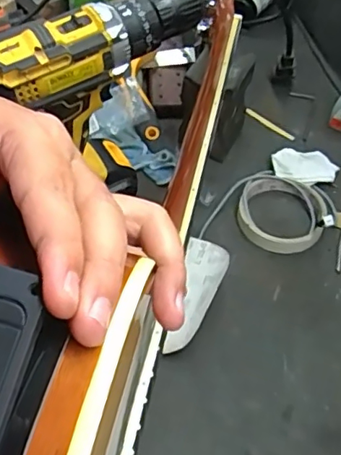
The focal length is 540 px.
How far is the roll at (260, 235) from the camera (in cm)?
54.1
